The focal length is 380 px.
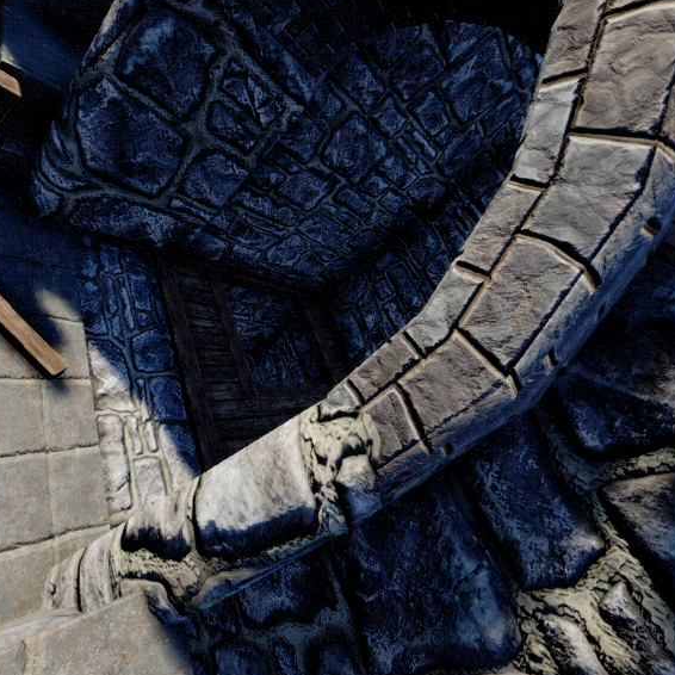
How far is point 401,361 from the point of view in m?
1.07

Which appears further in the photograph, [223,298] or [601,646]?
[223,298]

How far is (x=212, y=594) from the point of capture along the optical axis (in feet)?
4.72

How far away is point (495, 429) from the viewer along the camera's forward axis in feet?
3.70

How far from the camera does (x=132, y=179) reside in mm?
3334

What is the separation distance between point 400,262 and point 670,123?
520 cm

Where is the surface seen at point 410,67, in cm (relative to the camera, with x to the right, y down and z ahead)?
(69, -257, 359)

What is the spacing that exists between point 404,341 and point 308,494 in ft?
1.79

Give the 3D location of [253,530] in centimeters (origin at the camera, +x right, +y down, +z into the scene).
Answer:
(-28, 64, 128)

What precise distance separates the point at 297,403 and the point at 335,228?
245 cm

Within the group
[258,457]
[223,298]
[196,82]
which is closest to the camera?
[258,457]

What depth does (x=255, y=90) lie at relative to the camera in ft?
10.1

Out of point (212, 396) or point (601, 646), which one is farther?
point (212, 396)

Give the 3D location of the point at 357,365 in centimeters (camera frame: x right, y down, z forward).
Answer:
(31, 44, 617)

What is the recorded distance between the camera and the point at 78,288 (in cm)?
324

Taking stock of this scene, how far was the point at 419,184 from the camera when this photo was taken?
5.14 metres

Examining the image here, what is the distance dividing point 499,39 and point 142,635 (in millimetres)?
5191

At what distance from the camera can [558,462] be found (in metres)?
1.06

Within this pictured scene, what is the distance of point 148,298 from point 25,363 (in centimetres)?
138

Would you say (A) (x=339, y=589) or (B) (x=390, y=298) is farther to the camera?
(B) (x=390, y=298)

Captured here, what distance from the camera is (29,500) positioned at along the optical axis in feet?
7.47

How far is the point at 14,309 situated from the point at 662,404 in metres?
3.68

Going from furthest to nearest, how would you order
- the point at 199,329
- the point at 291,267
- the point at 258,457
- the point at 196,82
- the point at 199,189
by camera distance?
the point at 291,267, the point at 199,329, the point at 199,189, the point at 196,82, the point at 258,457
